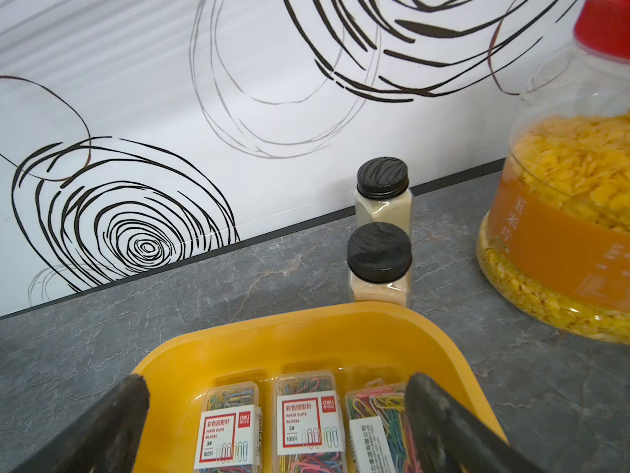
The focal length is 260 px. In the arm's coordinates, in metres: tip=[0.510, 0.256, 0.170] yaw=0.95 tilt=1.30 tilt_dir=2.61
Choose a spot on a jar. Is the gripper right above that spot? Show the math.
Jar: pixel (569, 248)
Going straight down, the gripper lands at: (331, 460)
Gap right in the picture ≈ 0.169 m
Gap up in the picture ≈ 0.083 m
Picture right, in the arm's axes = (cos(yaw), sin(yaw)) = (cos(0.95), sin(0.95)) = (0.582, 0.813)
Picture up, in the arm's axes = (-sin(yaw), cos(yaw)) = (-0.813, 0.582)
Move = gap right * picture right + gap up * picture up = 0.169 * (0.582, 0.813) + 0.083 * (-0.813, 0.582) = (0.031, 0.186) m
Goal = tip + move = (0.510, 0.256) + (0.031, 0.186) = (0.541, 0.442) m
Length of the move = sqrt(0.031^2 + 0.186^2) = 0.189 m
Lined up (within 0.02 m)? 0.189 >= 0.02, so no
